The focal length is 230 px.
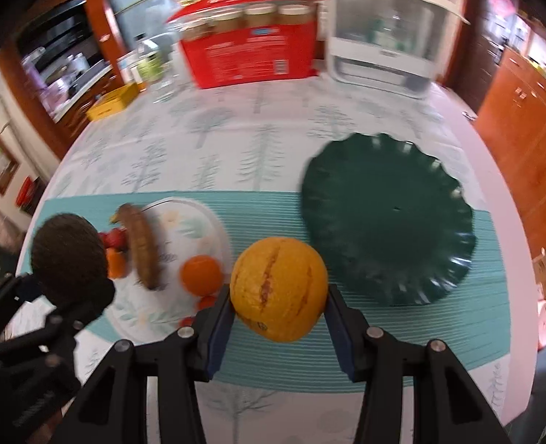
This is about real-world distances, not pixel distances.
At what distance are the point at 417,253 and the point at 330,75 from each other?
0.46 metres

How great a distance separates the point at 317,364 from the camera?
182 mm

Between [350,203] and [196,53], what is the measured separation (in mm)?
443

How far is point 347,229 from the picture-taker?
9.40 inches

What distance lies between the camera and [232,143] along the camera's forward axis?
1.117 feet

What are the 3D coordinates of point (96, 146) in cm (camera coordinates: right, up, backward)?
(-46.0, 20.1, -42.1)

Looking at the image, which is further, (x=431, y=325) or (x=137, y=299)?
(x=137, y=299)

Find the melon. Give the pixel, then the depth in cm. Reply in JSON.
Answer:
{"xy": [279, 294], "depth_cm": 8.9}

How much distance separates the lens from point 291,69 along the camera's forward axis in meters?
0.42

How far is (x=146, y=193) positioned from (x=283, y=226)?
0.22 meters

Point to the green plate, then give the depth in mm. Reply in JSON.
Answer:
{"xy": [388, 217], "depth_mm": 242}

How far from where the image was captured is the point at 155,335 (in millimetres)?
206

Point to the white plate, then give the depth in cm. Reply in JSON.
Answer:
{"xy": [202, 217], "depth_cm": 27.6}

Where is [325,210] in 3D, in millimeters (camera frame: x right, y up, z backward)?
(59, 13, -245)

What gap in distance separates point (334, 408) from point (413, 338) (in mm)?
110

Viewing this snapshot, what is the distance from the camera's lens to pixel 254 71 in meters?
0.42

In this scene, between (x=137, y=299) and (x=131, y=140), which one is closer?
(x=137, y=299)

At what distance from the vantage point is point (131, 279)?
0.24m

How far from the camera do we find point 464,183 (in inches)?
10.51
